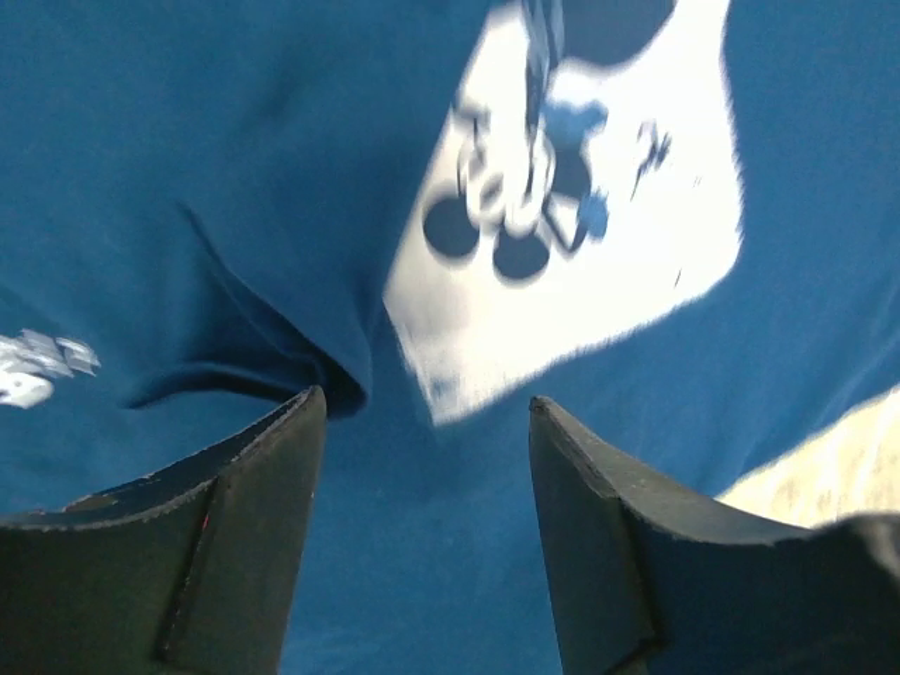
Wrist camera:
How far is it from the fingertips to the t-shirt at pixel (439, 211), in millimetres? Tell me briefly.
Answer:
The t-shirt at pixel (439, 211) lies roughly 96 millimetres from the fingertips.
